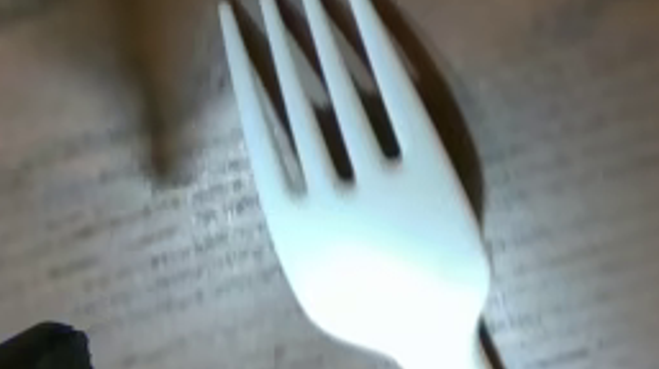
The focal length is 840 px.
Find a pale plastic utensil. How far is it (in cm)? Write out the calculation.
Location: (378, 242)
Opposite edges: (308, 315), (483, 249)
Span in the image = √((483 − 308)² + (315 − 249)²) = 187 px
Real span ≈ 2.4 cm
Depth = focal length × real span ÷ span in the image = 840 × 2.4 ÷ 187 = 10.8 cm
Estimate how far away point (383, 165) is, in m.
0.101
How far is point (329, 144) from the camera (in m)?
0.104
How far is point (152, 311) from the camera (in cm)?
12.1
